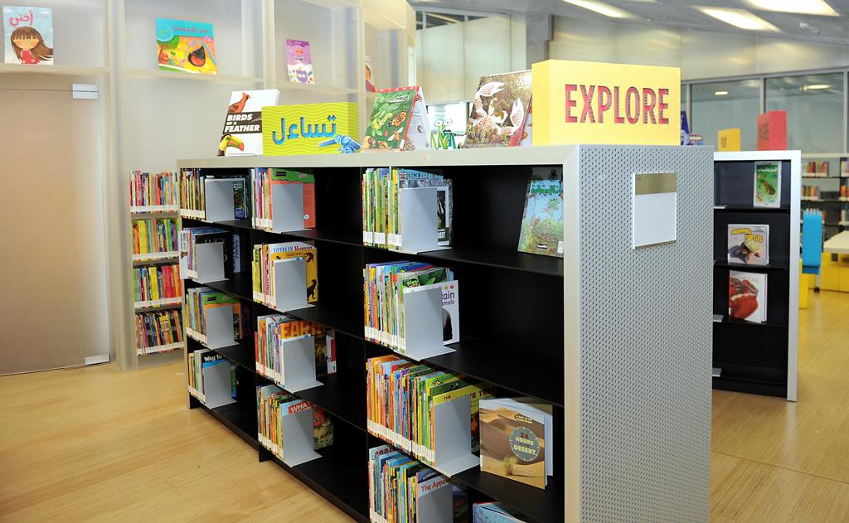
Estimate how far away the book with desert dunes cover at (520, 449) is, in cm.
243.6
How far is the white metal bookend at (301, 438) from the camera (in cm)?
363.5
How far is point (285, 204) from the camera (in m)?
3.62
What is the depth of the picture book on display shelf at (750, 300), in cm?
469.1
